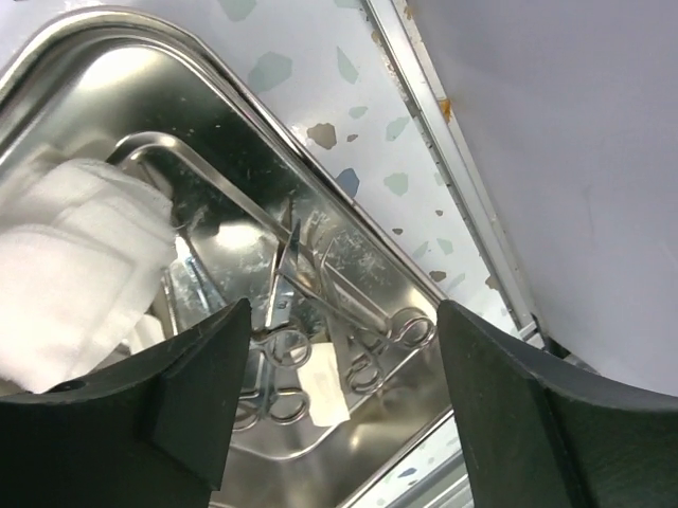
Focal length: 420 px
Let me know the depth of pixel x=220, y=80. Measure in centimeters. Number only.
15.7
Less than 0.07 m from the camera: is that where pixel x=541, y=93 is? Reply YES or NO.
NO
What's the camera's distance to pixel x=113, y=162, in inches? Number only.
6.2
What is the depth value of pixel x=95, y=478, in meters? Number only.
0.062
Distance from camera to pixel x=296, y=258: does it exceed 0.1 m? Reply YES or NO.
YES
